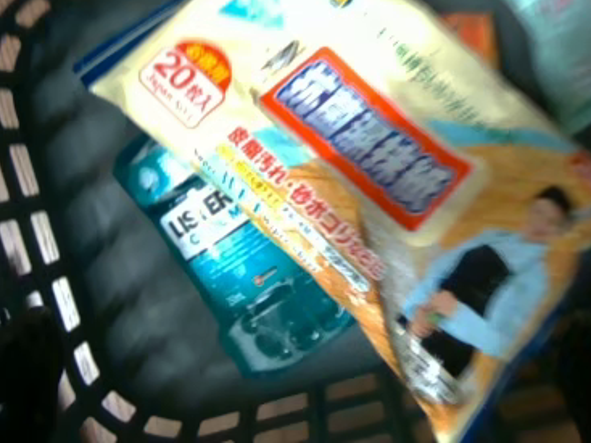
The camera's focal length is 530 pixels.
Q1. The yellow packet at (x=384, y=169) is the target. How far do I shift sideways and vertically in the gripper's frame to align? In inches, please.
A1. right by 1.2; down by 0.9

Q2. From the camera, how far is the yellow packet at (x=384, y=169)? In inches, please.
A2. 8.1

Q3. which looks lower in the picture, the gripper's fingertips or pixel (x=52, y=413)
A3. pixel (x=52, y=413)

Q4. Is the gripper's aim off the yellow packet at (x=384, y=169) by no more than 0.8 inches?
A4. no

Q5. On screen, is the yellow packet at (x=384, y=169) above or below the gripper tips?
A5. above

